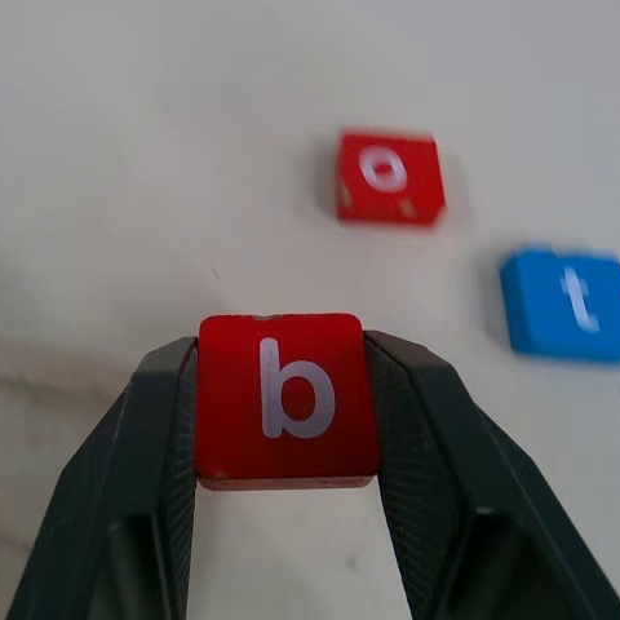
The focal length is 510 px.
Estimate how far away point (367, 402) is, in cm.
9.2
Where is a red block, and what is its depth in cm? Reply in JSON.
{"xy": [286, 420], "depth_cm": 9.1}
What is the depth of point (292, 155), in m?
0.18
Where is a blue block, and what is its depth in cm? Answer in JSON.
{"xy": [570, 306], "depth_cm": 14.2}
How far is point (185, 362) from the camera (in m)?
0.09
